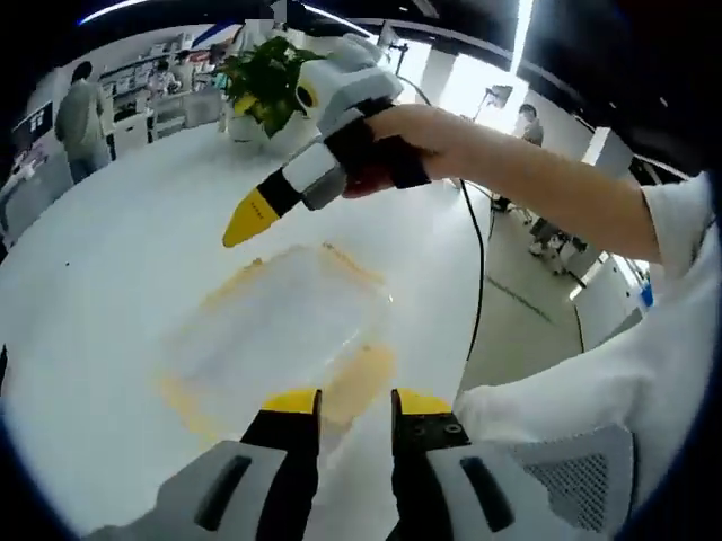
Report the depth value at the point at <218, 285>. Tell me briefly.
247 mm, roughly.
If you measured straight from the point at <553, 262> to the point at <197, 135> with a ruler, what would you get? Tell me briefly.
Best guess: 3377 mm.
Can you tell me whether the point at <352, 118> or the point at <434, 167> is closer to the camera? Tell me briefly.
The point at <352, 118> is closer to the camera.
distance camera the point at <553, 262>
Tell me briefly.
The camera is 2194 mm from the point at <553, 262>.
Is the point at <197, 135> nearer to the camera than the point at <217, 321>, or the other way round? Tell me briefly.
The point at <217, 321> is closer to the camera.
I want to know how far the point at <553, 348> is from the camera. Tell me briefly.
Its depth is about 1291 mm.
